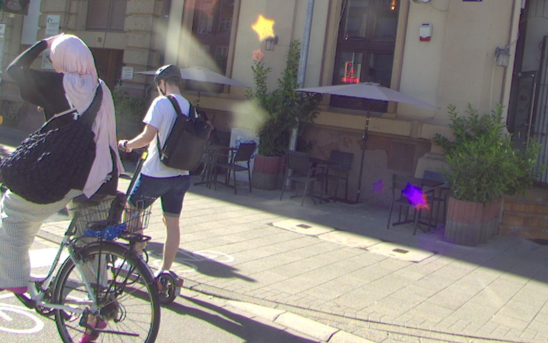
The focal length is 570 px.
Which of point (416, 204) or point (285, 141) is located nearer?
point (416, 204)

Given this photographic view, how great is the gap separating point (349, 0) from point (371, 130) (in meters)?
2.79

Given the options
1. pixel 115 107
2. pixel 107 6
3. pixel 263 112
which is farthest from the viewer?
pixel 107 6

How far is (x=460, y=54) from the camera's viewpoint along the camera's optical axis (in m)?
9.64

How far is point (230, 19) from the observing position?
15.2 m

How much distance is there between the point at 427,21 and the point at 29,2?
6527mm

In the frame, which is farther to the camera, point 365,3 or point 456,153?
point 365,3

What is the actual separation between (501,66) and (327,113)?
3.39 m

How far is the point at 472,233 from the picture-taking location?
8036 millimetres

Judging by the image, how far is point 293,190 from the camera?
11501 millimetres

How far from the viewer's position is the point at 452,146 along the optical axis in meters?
9.58

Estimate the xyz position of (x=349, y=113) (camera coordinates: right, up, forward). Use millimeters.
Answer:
(1473, 1087, 11017)

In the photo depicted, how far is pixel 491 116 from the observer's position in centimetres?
944

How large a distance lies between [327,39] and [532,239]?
521cm

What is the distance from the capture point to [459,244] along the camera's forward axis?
806 centimetres

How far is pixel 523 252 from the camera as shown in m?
8.25

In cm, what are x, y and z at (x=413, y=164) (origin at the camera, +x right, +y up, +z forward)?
(256, 12, 1031)

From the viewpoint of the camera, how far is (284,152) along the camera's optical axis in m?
11.5

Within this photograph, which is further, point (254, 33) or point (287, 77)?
point (254, 33)

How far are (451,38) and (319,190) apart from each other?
382 cm

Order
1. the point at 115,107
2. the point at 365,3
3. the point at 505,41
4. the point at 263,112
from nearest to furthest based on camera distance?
the point at 115,107, the point at 505,41, the point at 263,112, the point at 365,3

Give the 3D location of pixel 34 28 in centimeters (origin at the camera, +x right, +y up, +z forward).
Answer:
(-722, 418, 1771)

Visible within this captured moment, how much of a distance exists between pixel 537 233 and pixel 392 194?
256 centimetres
